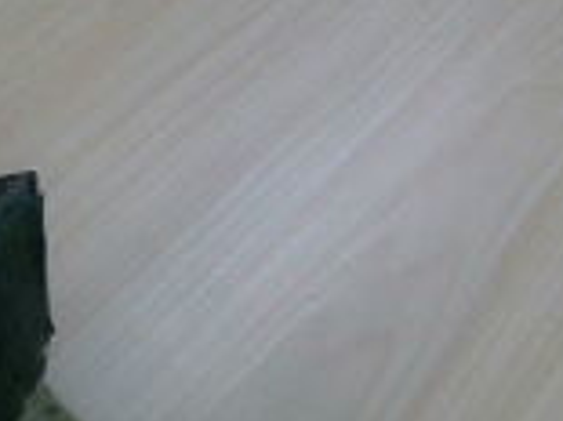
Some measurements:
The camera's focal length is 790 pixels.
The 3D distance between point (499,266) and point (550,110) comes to 74mm.
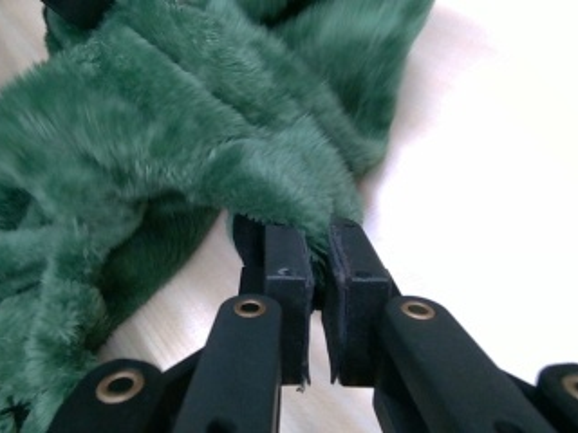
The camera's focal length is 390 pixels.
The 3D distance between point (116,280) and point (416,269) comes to 110mm.
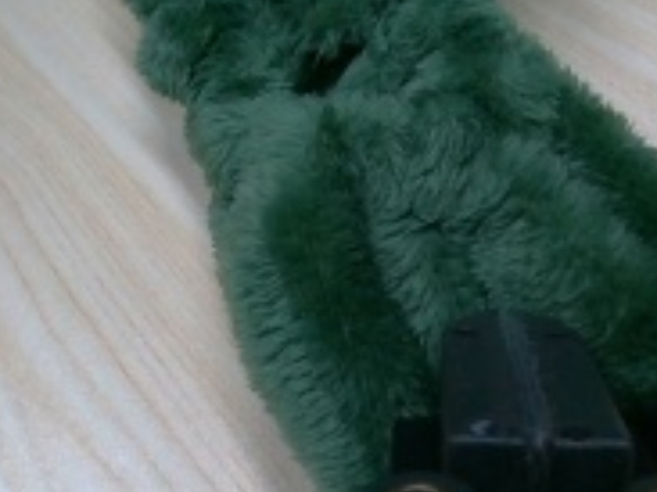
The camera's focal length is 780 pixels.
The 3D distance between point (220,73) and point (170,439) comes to 61mm.
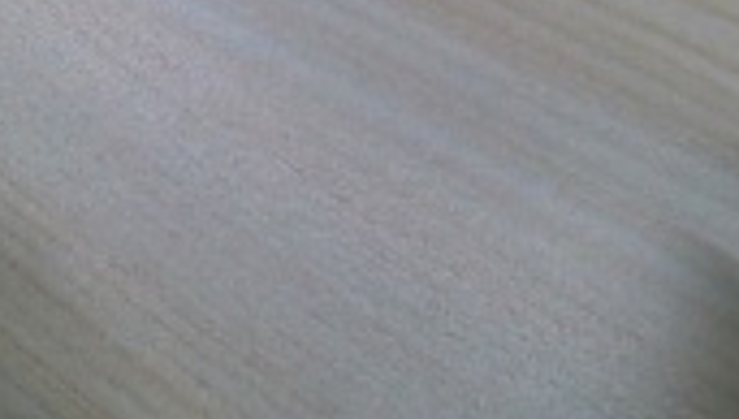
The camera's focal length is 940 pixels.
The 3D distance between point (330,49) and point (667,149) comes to 41mm.
